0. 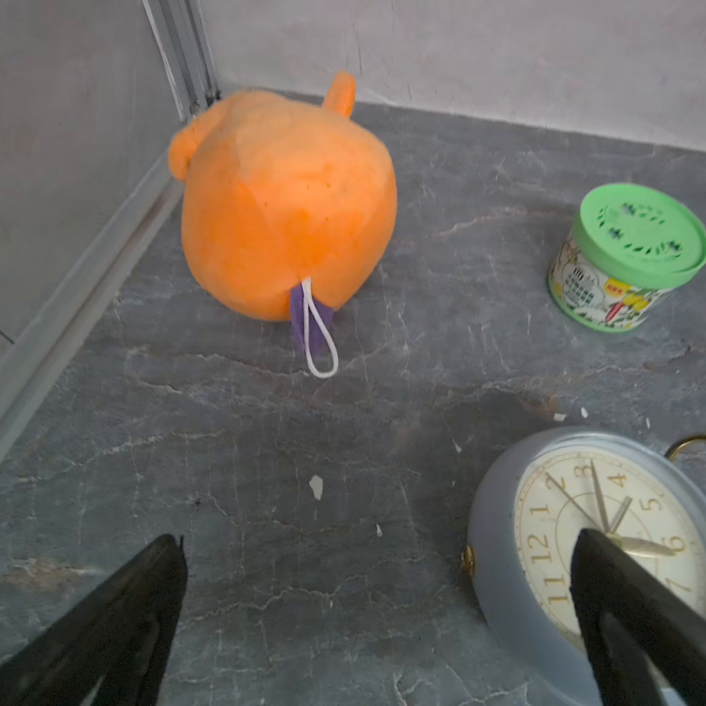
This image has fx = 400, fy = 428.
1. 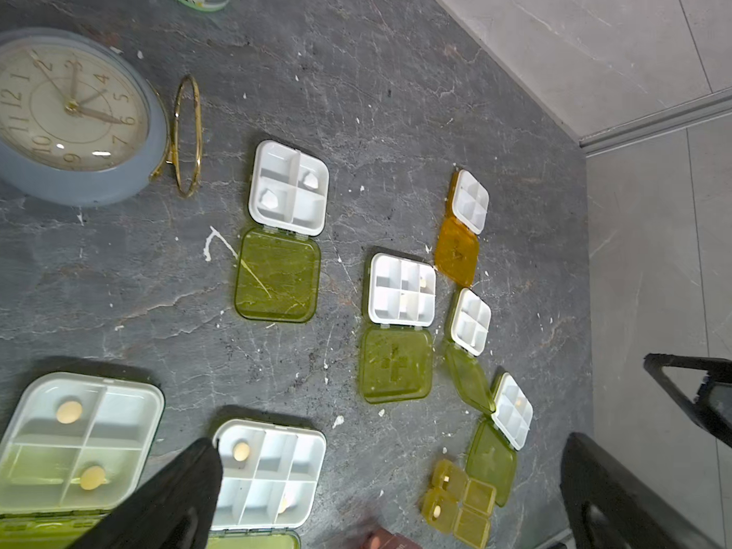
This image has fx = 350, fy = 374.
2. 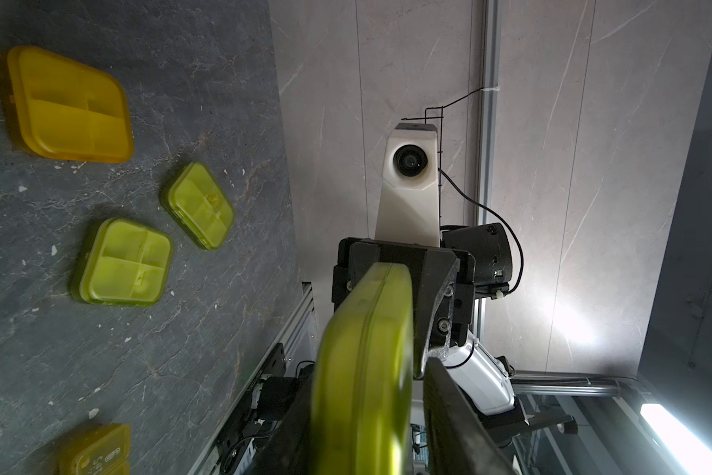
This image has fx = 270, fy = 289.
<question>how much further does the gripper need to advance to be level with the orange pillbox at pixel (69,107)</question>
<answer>6.0in</answer>
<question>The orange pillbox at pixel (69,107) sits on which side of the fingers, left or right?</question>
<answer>Left</answer>
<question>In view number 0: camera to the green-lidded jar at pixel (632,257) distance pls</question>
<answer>7.9in</answer>
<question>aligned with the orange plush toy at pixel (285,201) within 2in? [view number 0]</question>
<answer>No</answer>
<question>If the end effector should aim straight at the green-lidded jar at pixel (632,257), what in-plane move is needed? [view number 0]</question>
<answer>5.1in to the right, then 1.2in up</answer>
